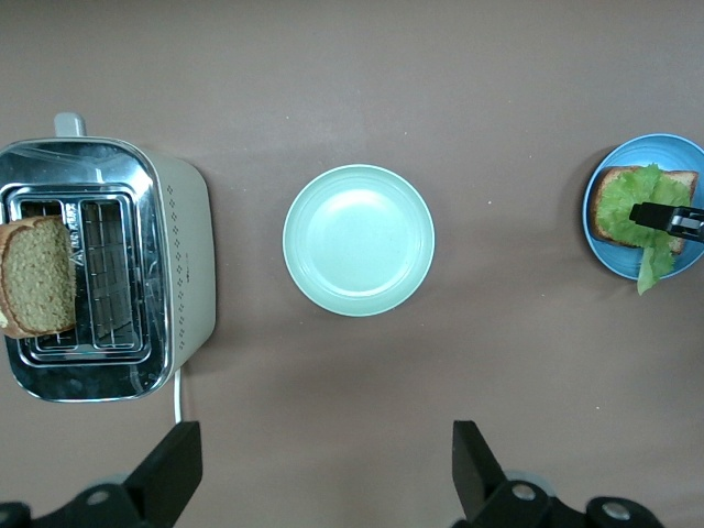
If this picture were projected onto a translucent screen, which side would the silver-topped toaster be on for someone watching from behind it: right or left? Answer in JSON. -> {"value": "right"}
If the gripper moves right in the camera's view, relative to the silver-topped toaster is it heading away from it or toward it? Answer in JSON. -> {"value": "away from it"}
